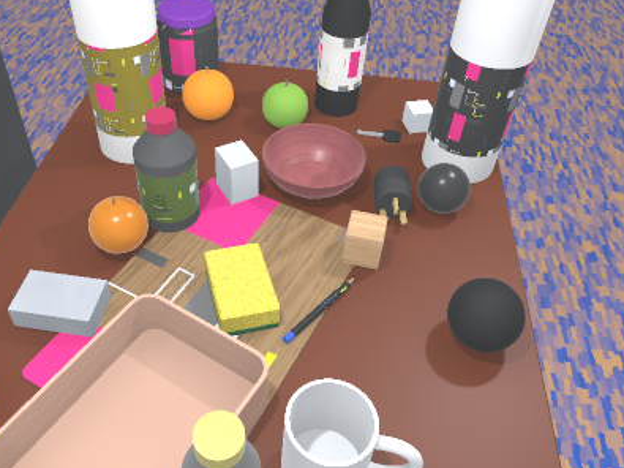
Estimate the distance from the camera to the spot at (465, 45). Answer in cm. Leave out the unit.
64.0

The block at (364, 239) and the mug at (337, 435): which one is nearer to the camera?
mug

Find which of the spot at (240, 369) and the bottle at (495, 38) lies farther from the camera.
bottle at (495, 38)

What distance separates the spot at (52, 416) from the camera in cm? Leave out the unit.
47.7

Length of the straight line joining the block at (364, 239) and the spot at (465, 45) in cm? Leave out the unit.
23.0

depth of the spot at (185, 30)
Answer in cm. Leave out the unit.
77.0

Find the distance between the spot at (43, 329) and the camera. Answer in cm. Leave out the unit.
54.8

